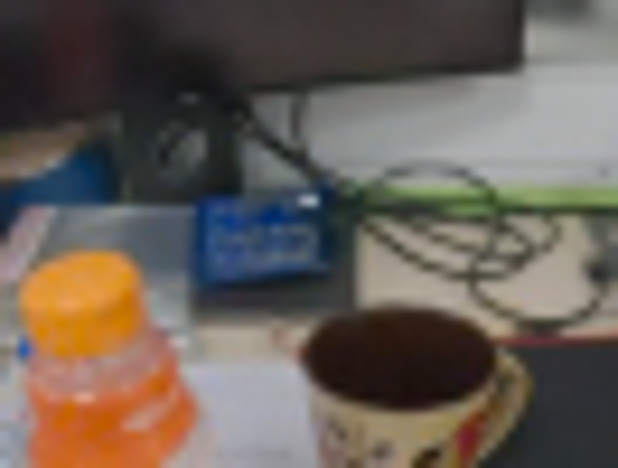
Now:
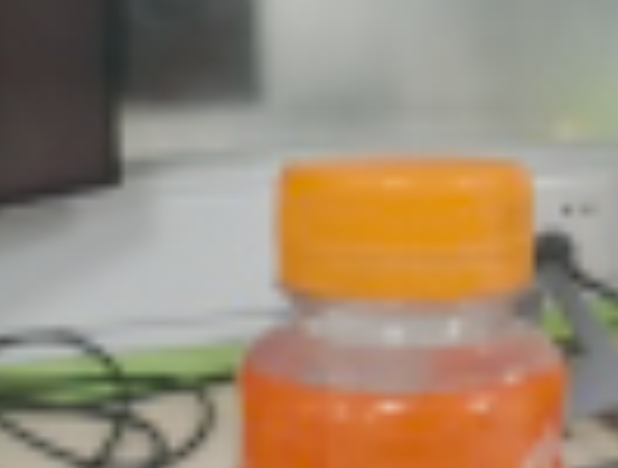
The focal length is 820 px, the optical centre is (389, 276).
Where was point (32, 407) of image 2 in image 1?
[433, 215]
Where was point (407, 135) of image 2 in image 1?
out of view
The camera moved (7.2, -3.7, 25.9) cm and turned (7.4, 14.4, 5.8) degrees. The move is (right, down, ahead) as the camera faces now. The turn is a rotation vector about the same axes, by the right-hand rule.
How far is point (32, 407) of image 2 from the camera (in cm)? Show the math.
Match in image 1: (433, 215)
Lens distortion: too large to triangulate
Depth ≈ 47.7 cm
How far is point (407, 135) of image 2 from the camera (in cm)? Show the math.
Match in image 1: out of view, so can't triangulate
Depth ≈ 55.5 cm
